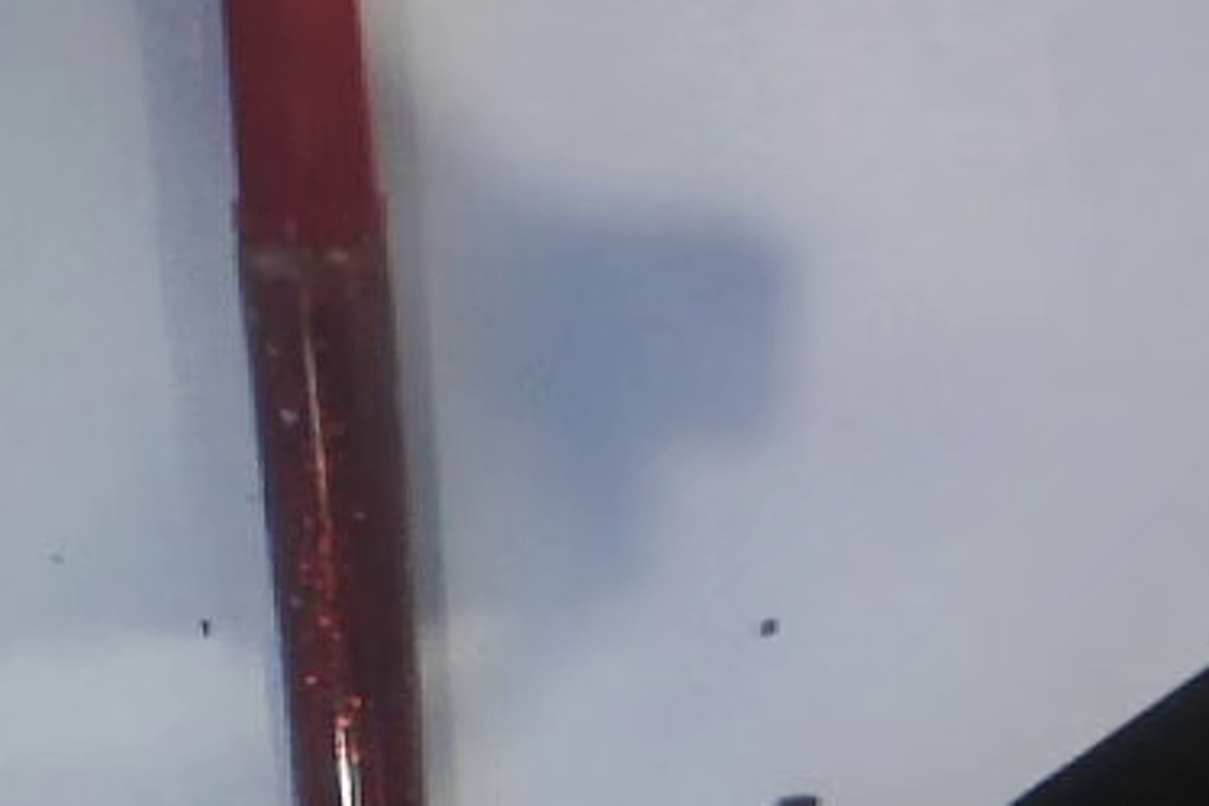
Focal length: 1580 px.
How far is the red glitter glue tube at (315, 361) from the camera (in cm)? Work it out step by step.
Real size ≈ 1.3 cm
Edges: (253, 367), (395, 355)
Size in pixels = √((395 − 253)² + (367 − 355)²) = 143 px
Depth = focal length × real size ÷ size in pixels = 1580 × 1.3 ÷ 143 = 14.4 cm
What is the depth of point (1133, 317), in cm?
16.2
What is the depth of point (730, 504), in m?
0.167
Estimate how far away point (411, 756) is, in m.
0.166
